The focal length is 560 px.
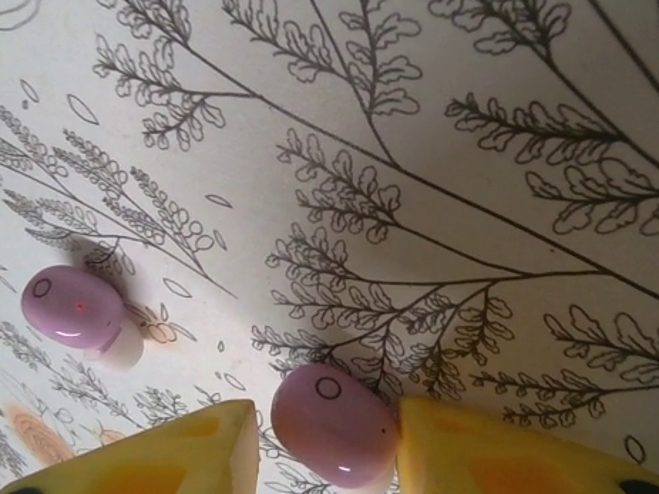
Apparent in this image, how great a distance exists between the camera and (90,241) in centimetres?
11.4

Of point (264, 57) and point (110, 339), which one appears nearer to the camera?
point (264, 57)

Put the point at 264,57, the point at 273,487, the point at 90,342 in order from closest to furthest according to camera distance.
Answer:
1. the point at 264,57
2. the point at 90,342
3. the point at 273,487

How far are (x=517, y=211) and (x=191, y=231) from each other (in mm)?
55

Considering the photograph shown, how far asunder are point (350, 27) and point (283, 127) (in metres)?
0.017

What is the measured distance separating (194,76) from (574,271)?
0.056 metres

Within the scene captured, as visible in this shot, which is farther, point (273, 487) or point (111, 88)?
point (273, 487)

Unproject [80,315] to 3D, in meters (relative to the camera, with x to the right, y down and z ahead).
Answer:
(-0.049, 0.013, 0.110)

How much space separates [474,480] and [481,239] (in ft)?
0.093

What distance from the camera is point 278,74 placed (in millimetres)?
70

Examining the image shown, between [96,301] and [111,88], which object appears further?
[96,301]

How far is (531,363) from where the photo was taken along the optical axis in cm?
7.6

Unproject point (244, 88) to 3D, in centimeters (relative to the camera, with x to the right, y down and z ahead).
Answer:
(-1.2, -2.1, 7.4)

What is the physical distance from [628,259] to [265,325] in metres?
0.060

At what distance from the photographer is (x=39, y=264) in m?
0.131

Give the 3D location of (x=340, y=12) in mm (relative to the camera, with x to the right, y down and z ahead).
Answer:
(1, -27, 61)

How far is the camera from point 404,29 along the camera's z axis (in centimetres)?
5.9

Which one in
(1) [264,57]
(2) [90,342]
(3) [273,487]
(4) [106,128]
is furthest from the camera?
(3) [273,487]

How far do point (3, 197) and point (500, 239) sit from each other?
10.9 centimetres

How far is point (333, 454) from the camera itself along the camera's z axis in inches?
3.37

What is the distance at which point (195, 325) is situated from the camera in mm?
111

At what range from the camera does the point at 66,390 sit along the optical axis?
16.6 cm

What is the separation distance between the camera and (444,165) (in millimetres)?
66
